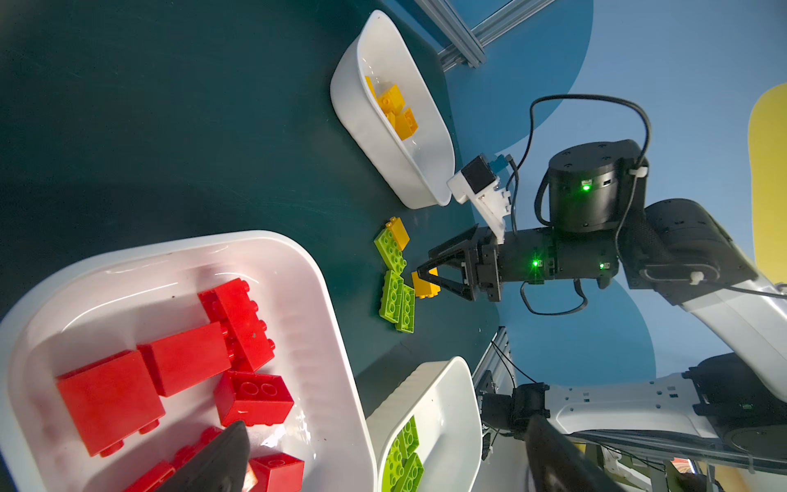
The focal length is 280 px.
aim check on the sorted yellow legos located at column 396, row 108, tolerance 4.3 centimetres No.
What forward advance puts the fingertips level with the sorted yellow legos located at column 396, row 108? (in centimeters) 41.4 centimetres from the fingertips.
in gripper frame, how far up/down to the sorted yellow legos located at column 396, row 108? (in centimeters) Shift 10.0 centimetres up.
